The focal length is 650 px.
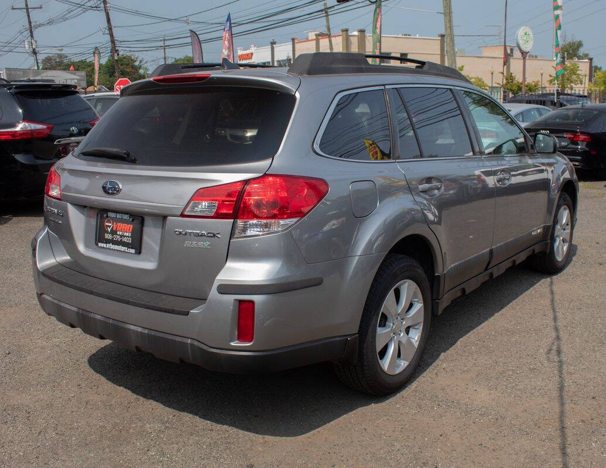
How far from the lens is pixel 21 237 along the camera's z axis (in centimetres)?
774

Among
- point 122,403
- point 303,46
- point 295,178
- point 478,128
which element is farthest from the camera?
point 303,46

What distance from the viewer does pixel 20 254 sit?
22.8ft

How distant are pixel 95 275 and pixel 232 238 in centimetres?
90

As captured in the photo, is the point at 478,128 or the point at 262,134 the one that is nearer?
the point at 262,134

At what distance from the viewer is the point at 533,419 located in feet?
11.1

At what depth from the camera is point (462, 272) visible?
169 inches

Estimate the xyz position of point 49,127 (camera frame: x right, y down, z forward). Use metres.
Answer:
(-3.34, -1.40, 8.50)

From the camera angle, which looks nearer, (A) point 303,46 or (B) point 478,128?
(B) point 478,128

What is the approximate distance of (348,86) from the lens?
11.6 feet

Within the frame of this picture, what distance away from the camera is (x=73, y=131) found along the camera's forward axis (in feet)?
28.9

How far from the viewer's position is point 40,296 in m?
3.63

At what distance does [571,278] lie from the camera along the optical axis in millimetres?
6043

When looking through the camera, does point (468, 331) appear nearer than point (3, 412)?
No

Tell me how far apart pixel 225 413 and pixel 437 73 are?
273 centimetres

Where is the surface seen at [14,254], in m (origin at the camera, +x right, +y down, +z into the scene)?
(-3.11, 0.22, 6.95)

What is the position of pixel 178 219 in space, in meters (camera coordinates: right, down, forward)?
(-0.57, -0.07, 2.96)

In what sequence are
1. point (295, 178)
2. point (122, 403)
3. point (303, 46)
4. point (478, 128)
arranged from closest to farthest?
point (295, 178) < point (122, 403) < point (478, 128) < point (303, 46)

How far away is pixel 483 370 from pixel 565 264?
2.87 meters

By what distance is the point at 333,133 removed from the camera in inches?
130

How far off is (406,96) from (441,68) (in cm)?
78

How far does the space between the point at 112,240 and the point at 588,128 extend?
1160cm

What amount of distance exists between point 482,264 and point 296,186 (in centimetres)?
210
